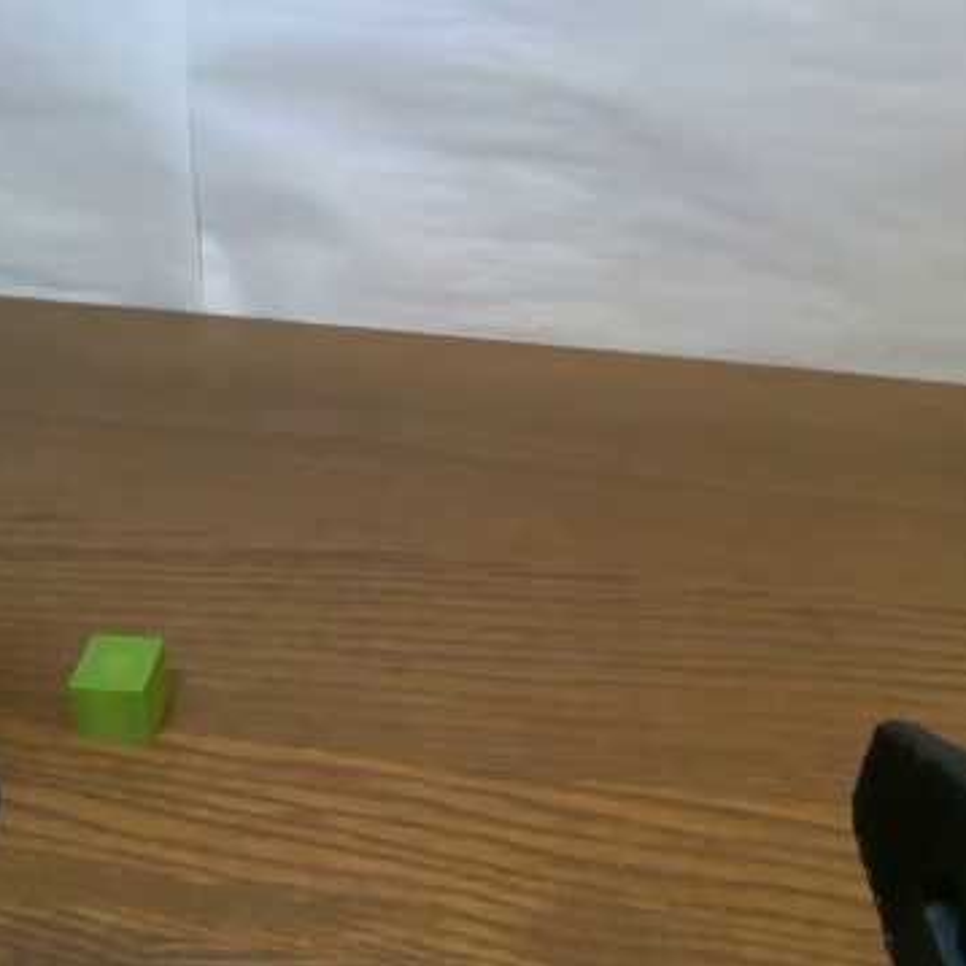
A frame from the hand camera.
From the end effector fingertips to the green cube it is 235 mm.
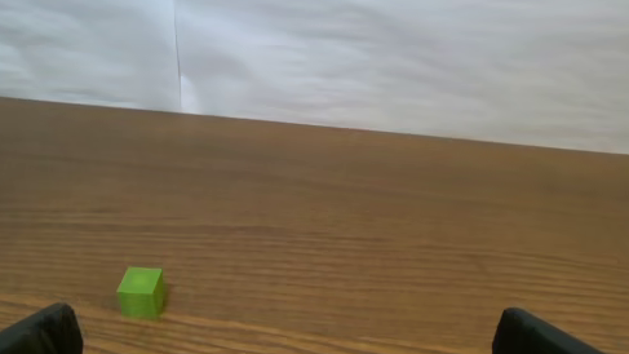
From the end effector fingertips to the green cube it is 235 mm.
